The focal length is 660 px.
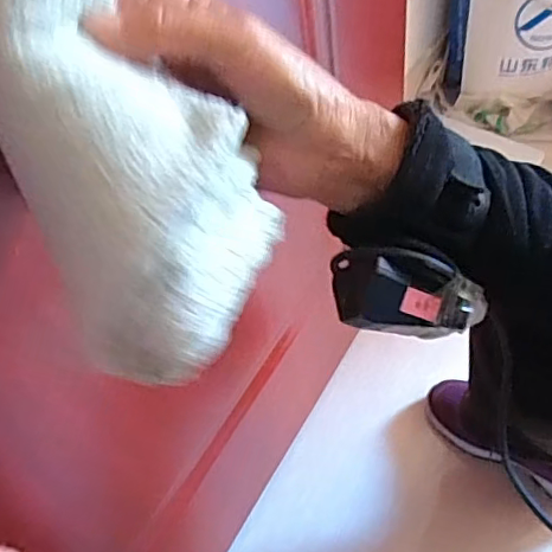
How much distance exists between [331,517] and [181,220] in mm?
684

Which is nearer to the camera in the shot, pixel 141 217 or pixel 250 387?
pixel 141 217

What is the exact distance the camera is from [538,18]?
1.007m

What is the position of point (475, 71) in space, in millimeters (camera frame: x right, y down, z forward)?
(357, -364, 1140)

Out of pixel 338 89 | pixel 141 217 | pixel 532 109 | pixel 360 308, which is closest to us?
pixel 141 217

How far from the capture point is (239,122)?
0.252m

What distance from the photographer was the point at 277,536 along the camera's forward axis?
2.651 feet

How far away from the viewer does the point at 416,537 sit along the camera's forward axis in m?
0.832

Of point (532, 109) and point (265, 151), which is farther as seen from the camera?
point (532, 109)

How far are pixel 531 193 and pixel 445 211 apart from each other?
52 millimetres

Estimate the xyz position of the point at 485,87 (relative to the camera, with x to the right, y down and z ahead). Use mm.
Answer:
(379, -341, 1153)

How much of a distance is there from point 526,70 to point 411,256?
0.945 metres

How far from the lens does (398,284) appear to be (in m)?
0.306

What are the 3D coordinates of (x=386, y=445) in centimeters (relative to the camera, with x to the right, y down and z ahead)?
(15.3, 23.0, 87.3)

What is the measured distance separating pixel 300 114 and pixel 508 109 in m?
0.998

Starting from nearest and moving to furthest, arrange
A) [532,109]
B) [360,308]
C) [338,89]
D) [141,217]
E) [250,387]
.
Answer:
[141,217]
[338,89]
[360,308]
[250,387]
[532,109]

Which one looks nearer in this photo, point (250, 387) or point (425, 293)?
point (425, 293)

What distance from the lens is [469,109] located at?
1.181 meters

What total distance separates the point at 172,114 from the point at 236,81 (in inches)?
1.22

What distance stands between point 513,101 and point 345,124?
38.83 inches

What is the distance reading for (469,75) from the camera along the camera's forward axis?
1.147 metres

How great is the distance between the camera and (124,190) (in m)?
0.234

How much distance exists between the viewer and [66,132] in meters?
0.233
